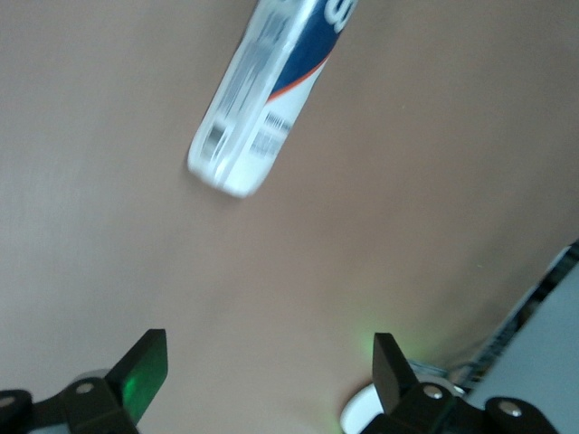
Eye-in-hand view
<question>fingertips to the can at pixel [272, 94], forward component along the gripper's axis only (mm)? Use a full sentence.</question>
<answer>Looking down the gripper's axis, the fingertips are behind the can at pixel [272, 94] by 133 millimeters.</answer>
